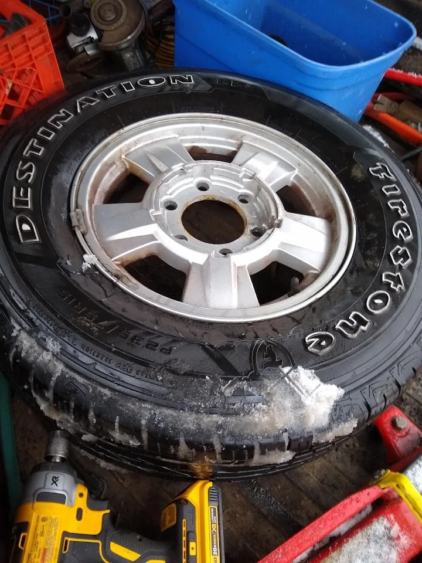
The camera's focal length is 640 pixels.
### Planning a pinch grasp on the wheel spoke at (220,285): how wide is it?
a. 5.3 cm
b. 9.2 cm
b

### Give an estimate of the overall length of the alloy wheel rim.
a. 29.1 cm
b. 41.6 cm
b

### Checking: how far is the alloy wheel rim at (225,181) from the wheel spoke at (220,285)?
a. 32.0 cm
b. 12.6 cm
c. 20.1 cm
c

